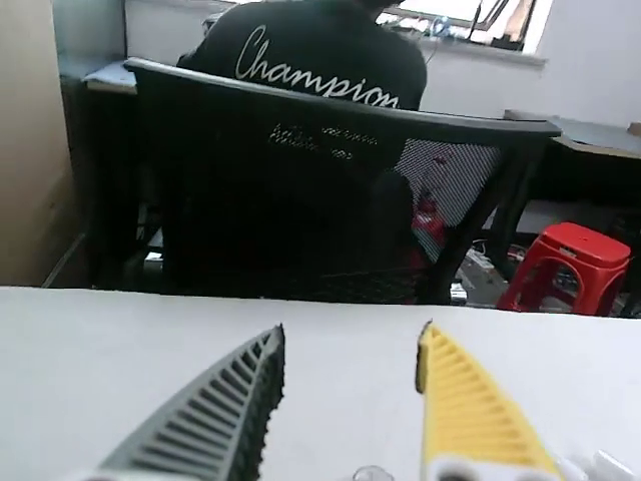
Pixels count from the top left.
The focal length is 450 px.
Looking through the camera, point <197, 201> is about 22 in away.
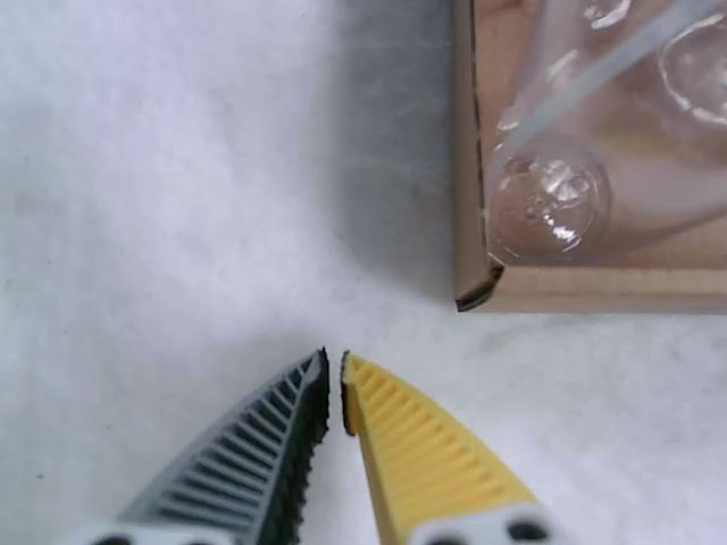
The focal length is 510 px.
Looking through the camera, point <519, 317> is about 6 in away.
